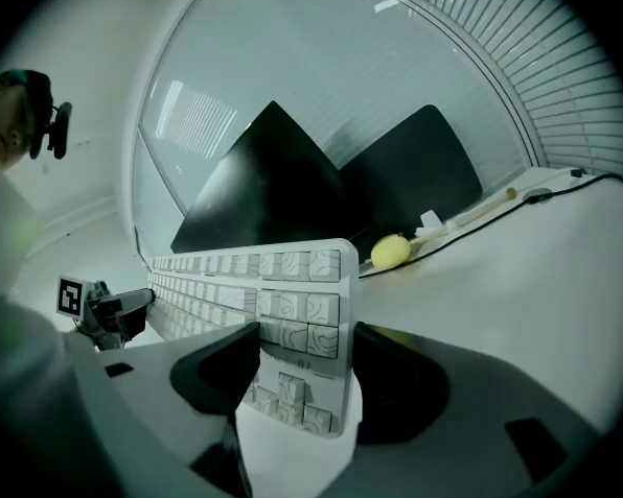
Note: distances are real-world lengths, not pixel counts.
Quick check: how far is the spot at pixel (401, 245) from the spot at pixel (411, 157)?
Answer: approximately 7.9in
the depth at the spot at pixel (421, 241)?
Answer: approximately 12.8in
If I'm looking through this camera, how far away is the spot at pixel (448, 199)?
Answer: approximately 11.7in
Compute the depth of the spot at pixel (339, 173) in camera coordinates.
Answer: approximately 11.7in
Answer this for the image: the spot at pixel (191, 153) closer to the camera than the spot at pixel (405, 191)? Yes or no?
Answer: no
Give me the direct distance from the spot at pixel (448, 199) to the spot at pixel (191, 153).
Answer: approximately 38.9in
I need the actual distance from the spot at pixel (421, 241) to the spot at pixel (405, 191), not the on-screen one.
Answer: approximately 4.8in
